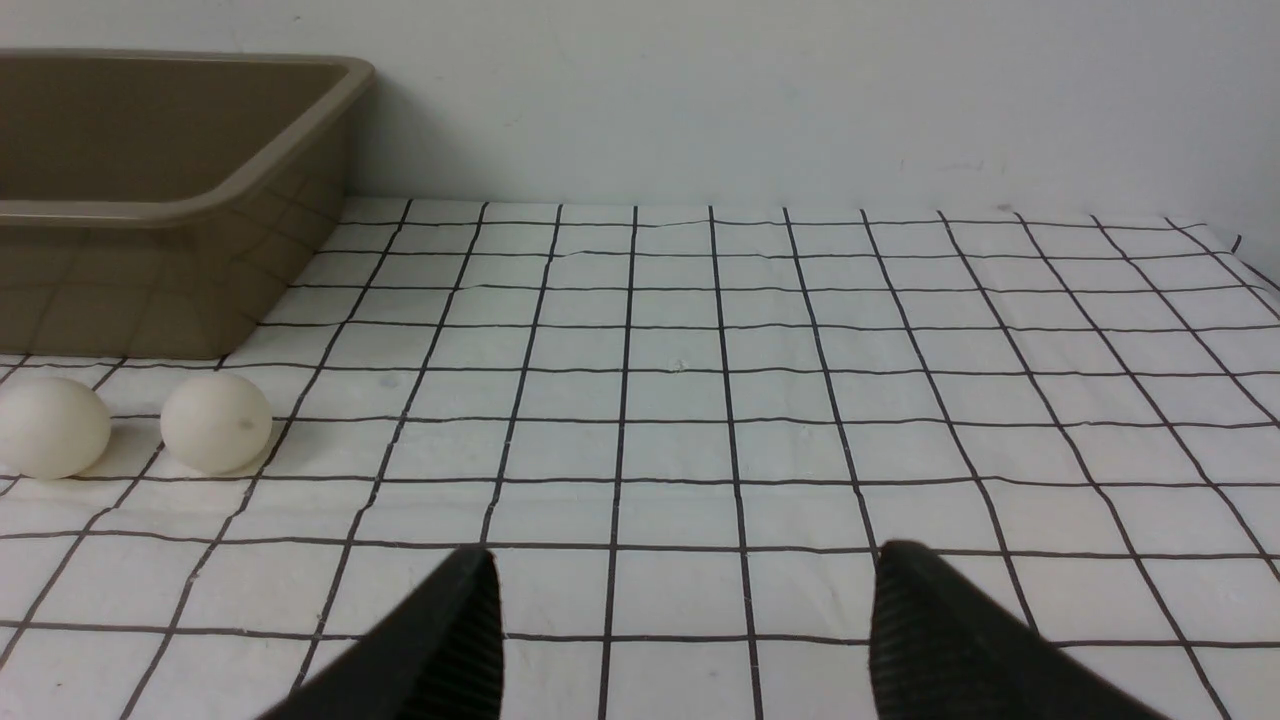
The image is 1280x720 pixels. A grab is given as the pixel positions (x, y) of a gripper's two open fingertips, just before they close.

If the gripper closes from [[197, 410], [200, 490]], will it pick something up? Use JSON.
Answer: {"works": true}

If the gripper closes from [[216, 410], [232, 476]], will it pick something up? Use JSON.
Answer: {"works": true}

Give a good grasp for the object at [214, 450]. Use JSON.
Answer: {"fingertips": [[146, 493], [307, 398]]}

